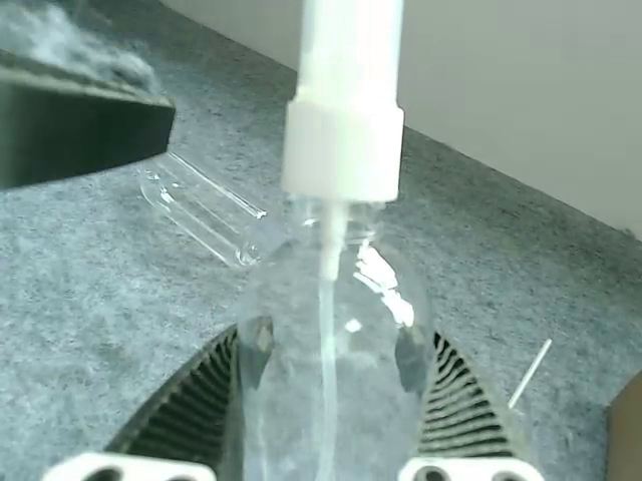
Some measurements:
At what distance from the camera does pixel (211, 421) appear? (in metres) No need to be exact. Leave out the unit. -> 0.09
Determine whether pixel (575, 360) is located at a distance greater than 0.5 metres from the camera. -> no
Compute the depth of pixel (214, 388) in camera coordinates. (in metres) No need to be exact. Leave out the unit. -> 0.10
